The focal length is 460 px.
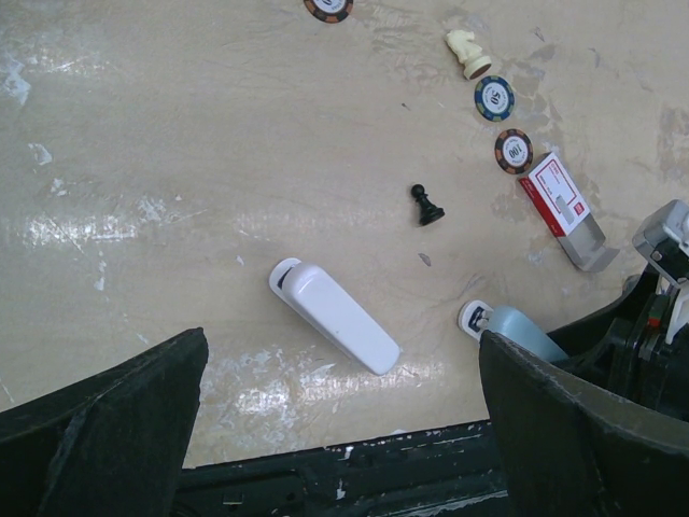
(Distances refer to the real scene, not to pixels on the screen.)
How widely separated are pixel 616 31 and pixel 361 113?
0.960 feet

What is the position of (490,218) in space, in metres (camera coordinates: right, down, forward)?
(0.127, -0.035, 0.396)

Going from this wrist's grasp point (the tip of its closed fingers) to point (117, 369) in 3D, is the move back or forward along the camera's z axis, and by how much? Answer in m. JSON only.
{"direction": "back", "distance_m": 0.040}

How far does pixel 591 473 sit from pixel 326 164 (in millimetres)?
303

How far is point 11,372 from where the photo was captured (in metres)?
0.290

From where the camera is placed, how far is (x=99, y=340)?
0.999 ft

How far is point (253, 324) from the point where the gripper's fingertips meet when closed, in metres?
0.198

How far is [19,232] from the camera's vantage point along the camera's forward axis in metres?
0.292

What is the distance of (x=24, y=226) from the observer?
0.292 m

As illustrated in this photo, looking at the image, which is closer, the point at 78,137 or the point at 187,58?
the point at 78,137

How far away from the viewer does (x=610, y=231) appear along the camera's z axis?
0.440 metres

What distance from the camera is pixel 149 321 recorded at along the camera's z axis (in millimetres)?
313

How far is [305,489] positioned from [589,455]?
310 mm

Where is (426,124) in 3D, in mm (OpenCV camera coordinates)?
(68, -110, 378)

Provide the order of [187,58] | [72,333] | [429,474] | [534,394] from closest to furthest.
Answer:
[534,394] < [72,333] < [187,58] < [429,474]

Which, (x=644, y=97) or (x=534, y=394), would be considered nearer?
(x=534, y=394)

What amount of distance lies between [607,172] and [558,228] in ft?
0.305

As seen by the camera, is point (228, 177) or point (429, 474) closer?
point (228, 177)

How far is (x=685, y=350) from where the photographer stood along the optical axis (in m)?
0.266

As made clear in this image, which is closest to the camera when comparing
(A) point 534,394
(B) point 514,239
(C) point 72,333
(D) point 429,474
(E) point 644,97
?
(A) point 534,394

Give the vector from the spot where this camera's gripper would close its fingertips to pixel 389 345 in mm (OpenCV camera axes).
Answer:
(32, 35, 175)

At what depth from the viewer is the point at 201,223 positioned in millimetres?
324

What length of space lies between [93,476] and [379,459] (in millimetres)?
307

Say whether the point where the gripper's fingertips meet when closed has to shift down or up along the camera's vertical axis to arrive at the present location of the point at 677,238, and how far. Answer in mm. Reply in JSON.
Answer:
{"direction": "up", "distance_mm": 37}

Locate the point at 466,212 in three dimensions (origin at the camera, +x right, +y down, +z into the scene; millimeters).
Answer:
(104, -39, 389)

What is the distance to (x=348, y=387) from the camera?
35.6cm

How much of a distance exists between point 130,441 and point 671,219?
0.949 ft
